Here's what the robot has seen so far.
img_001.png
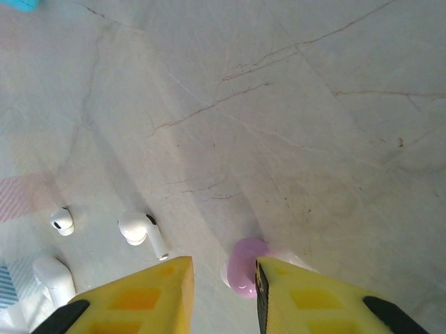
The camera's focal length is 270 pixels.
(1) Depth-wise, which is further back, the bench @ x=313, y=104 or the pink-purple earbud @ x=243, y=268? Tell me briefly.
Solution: I think the pink-purple earbud.
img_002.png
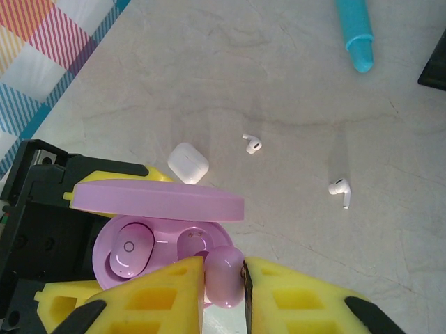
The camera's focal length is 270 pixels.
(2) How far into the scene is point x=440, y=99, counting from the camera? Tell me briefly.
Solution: Somewhere near 0.301 m.
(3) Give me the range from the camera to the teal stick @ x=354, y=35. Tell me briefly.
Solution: It's roughly 0.327 m from the lens.
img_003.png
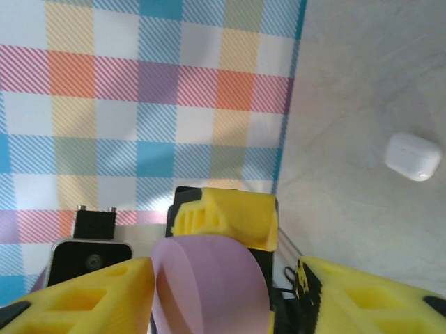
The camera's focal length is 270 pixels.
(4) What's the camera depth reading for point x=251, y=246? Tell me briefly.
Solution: It's 0.106 m away.
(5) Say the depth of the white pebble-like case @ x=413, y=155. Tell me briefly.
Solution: Roughly 0.292 m from the viewpoint.
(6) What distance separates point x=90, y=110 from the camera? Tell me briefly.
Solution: Estimated at 0.590 m.
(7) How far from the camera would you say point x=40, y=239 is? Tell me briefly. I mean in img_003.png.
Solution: I'd say 0.647 m.
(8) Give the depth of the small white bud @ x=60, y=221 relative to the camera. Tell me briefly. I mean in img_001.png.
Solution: 0.220 m.
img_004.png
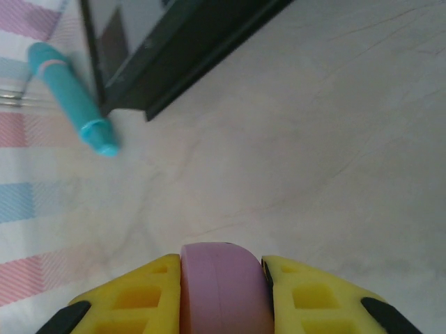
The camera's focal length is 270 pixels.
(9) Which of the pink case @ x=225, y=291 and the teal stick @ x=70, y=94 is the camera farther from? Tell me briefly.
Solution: The teal stick.
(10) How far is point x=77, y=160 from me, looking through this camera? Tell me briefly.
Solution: Roughly 0.376 m.
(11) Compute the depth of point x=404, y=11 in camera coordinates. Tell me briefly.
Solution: It's 0.105 m away.
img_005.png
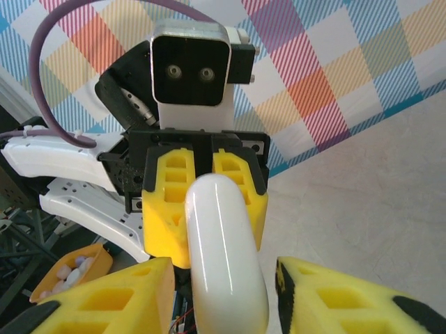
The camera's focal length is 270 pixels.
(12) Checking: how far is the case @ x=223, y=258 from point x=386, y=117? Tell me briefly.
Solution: About 0.724 m, straight-line.
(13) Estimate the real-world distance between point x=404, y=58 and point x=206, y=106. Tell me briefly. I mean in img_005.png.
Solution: I'd say 0.632 m.
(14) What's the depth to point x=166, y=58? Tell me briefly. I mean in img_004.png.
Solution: 0.161 m or so.
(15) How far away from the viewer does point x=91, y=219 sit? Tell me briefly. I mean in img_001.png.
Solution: It's 0.206 m away.
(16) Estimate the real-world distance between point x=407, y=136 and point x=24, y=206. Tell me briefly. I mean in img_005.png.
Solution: My estimate is 0.686 m.
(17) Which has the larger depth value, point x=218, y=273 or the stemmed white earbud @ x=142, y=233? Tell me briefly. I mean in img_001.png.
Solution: The stemmed white earbud @ x=142, y=233, I'd say.
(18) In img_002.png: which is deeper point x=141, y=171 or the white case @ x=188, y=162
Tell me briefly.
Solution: The white case @ x=188, y=162, I'd say.
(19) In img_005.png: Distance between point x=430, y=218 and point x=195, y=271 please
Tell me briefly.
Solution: Around 0.421 m, point to point.
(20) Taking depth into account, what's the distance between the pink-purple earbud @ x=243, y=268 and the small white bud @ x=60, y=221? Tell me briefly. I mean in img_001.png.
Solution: About 0.182 m apart.
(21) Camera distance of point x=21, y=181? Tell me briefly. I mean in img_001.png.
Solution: 0.308 m or so.
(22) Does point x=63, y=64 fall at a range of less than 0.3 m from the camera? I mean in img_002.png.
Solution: No.
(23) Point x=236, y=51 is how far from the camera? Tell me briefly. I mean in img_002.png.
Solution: The depth is 0.417 m.
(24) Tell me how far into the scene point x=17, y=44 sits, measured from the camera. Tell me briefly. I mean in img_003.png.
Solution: It's about 0.530 m away.
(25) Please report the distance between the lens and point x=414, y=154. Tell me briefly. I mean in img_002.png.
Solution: The camera is 0.296 m from point x=414, y=154.
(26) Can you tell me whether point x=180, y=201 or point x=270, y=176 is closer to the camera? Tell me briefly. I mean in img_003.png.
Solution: The closer one is point x=180, y=201.
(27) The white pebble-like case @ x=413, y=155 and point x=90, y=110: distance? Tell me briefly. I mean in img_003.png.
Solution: Roughly 0.581 m.
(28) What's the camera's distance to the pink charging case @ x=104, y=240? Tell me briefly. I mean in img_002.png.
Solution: Somewhere near 0.110 m.
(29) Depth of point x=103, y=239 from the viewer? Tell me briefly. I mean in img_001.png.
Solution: Somewhere near 0.201 m.
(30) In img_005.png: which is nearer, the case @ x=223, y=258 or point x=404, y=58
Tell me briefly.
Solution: The case @ x=223, y=258 sits closer.
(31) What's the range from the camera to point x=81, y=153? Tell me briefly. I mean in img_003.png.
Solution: Looks like 0.611 m.
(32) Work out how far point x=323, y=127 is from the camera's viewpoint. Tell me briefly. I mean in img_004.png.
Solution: The camera is 0.130 m from point x=323, y=127.
